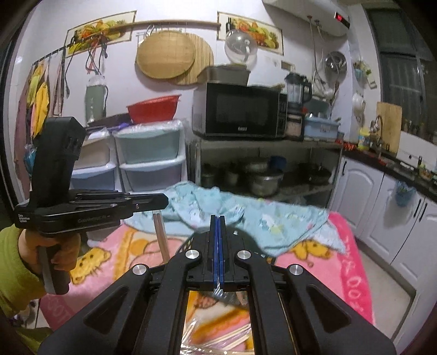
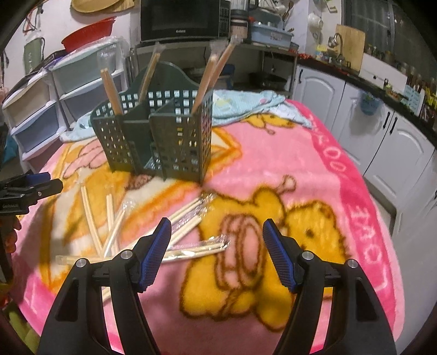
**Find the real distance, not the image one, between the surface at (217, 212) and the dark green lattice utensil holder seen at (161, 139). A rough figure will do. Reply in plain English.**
I get 11 cm.

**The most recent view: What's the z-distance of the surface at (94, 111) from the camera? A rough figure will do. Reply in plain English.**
Maybe 18 cm.

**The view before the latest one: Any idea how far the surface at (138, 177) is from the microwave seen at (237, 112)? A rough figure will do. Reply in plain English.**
It comes to 59 cm.

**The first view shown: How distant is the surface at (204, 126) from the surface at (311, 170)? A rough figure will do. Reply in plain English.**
Just about 99 cm.

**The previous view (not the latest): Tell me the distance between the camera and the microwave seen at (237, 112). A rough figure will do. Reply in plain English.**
75 cm.

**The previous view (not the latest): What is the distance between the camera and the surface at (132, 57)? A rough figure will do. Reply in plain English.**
76 cm from the camera.

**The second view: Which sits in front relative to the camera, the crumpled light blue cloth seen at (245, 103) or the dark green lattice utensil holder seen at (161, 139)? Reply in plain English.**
The dark green lattice utensil holder is the nearer one.

